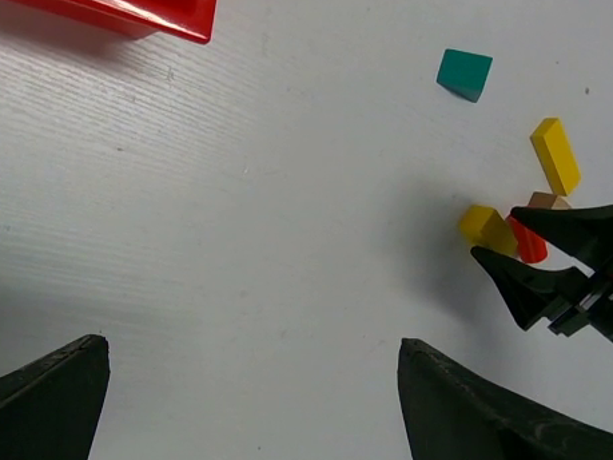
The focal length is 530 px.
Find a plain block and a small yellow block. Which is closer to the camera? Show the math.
Plain block: at (464, 71), depth ~ 39.2 cm
Small yellow block: at (550, 143), depth ~ 46.4 cm
Compare the depths: 39.2 < 46.4
Closer to the camera: plain block
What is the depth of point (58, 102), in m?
0.276
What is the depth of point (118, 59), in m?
0.285
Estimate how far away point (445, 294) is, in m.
0.464
